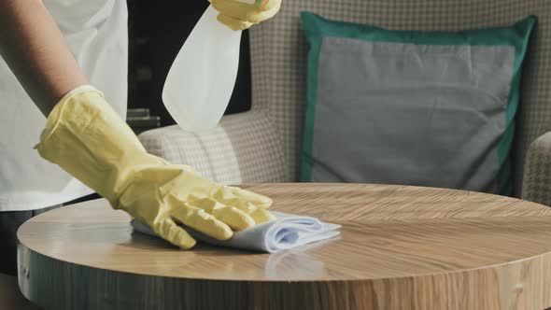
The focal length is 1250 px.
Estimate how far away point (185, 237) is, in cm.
144.4
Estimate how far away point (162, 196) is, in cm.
149.8
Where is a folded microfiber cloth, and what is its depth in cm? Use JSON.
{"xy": [268, 233], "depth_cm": 142.4}
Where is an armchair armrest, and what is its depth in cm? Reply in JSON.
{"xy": [224, 149], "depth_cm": 229.2}
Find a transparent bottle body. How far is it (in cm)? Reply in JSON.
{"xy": [203, 75], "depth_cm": 175.0}
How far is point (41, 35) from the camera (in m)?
1.49
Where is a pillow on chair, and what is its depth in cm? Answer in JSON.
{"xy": [411, 104], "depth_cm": 239.2}
